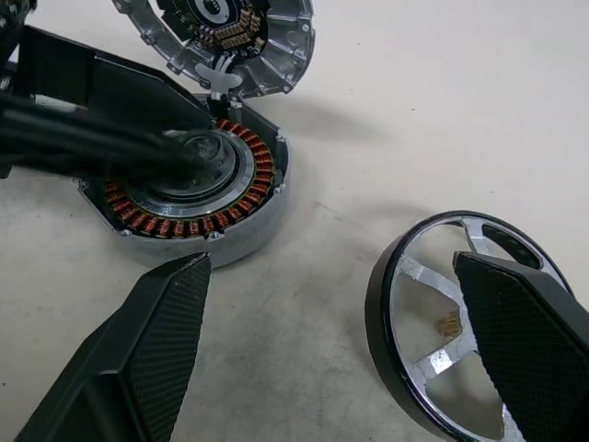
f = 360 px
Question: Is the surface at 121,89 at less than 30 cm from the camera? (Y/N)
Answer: Y

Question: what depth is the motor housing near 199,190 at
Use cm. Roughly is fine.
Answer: approx. 15 cm

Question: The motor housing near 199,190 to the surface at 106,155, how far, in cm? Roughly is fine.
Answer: approx. 4 cm

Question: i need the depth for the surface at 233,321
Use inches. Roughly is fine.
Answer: approx. 6 in

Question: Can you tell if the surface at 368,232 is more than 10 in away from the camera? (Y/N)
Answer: N

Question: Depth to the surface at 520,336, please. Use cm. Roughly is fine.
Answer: approx. 7 cm

